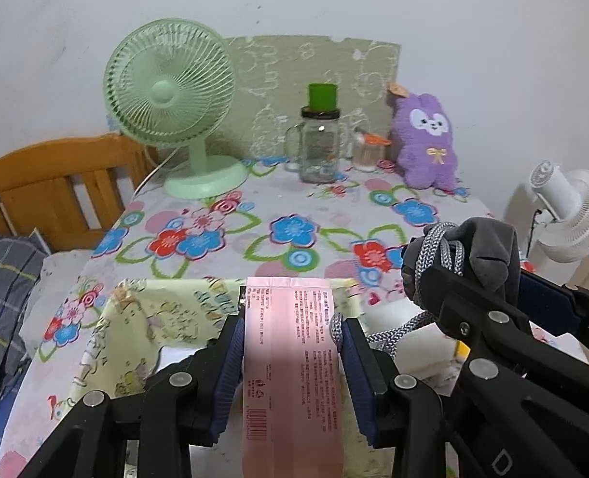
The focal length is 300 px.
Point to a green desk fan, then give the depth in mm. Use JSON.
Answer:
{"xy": [173, 104], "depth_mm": 377}

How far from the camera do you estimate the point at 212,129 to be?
44.8 cm

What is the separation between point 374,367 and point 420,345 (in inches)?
7.63

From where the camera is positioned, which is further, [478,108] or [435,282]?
[478,108]

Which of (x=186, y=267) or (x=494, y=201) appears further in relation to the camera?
(x=494, y=201)

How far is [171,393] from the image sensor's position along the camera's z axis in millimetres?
68

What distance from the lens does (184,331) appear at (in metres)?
0.24

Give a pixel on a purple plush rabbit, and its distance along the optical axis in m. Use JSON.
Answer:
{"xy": [424, 142], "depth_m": 0.529}

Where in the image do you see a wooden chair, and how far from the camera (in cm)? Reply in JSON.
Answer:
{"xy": [46, 186], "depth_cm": 63.2}

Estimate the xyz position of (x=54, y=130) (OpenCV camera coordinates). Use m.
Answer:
(-0.645, -0.302, 0.567)

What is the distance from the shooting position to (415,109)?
0.54m

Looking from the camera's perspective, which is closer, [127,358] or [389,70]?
[127,358]

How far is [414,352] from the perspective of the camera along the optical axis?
0.794 feet

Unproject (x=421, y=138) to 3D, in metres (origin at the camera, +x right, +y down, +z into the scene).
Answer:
(0.254, -0.203, 0.531)

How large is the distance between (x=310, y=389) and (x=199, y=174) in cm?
52.6

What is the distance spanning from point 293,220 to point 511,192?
28.69 inches

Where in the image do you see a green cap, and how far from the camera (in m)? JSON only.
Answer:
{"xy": [322, 98], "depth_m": 0.477}

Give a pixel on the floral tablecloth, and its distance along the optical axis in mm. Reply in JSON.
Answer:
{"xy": [287, 229], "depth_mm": 442}

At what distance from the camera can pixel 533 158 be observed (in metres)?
0.66

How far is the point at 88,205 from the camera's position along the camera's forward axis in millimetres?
708

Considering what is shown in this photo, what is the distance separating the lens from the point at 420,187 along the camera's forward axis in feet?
1.81

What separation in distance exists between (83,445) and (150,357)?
21.8cm

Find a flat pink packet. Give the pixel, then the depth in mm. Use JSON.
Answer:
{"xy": [293, 383], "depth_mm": 104}
